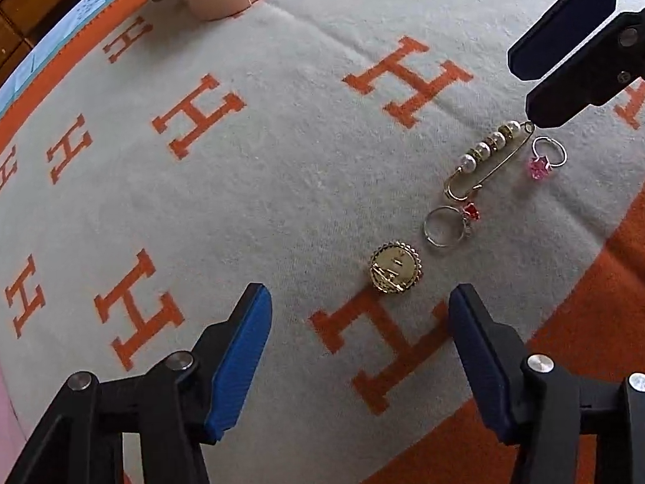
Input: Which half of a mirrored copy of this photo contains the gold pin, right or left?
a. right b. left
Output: b.
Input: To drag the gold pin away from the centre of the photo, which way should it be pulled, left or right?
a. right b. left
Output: a.
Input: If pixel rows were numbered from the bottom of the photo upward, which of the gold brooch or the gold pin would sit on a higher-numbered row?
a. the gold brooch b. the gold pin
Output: b.
